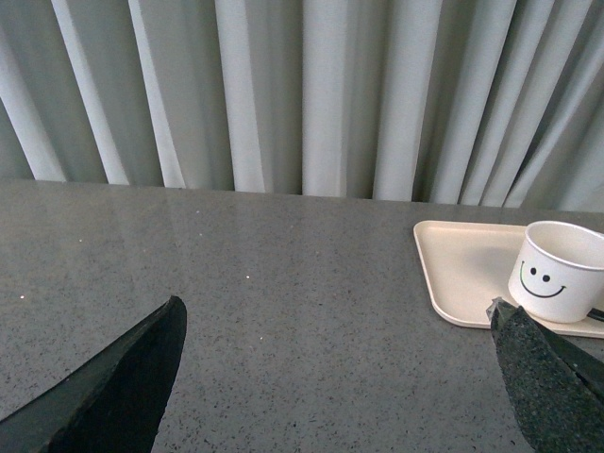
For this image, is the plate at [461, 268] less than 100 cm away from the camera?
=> yes
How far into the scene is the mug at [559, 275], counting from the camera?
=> The camera is 38.7 cm from the mug at [559, 275].
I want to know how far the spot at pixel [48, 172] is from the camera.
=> Estimated at 72.4 cm.
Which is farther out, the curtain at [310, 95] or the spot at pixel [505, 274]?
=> The curtain at [310, 95], it's more distant.
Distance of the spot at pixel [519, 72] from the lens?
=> 52.7 cm or so.
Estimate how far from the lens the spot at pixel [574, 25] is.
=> Roughly 49.0 cm.
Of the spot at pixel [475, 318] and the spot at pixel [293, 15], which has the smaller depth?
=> It's the spot at pixel [475, 318].
